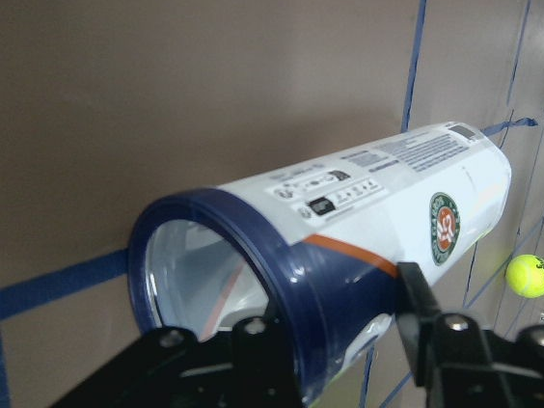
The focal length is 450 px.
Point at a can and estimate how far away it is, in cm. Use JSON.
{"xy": [307, 238], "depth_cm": 13.3}
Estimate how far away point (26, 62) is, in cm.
11.6
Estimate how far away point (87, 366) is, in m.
0.15
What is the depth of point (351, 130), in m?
0.25
